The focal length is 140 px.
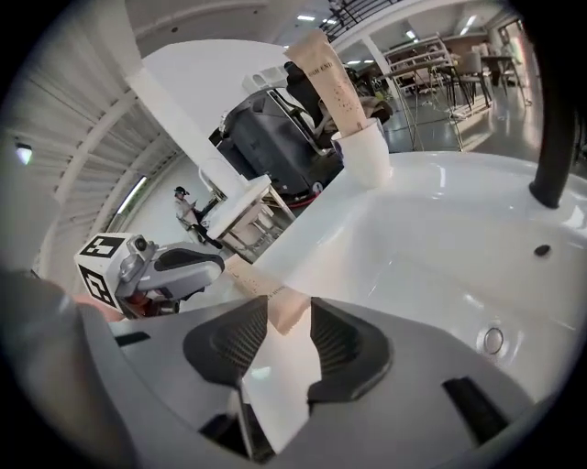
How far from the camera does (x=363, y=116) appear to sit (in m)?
0.13

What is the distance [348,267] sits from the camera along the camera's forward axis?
14.3 cm

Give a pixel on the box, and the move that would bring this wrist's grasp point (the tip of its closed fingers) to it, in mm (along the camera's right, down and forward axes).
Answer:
[266,285], offset (-23, 14, 56)

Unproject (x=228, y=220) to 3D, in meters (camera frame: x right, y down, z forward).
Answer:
(-0.338, -0.059, 0.721)

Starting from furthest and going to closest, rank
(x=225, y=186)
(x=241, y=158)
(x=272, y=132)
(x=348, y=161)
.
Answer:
(x=241, y=158)
(x=225, y=186)
(x=272, y=132)
(x=348, y=161)

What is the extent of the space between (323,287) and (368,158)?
173 millimetres

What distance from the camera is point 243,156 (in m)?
1.42

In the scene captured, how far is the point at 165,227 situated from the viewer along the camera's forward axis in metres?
3.54

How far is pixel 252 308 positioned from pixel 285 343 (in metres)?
0.07

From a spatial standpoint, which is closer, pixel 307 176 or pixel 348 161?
pixel 348 161

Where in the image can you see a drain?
(492, 341)

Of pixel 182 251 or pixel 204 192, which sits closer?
pixel 182 251

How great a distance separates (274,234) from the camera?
3.806 feet

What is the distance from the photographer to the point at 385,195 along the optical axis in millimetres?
174

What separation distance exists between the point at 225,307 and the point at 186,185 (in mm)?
4917

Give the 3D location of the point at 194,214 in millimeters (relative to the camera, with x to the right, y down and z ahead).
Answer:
(-1919, -328, 2452)

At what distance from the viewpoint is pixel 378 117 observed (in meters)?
0.62

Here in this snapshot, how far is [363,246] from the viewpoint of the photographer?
0.492ft

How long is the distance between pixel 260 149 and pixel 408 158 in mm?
1152
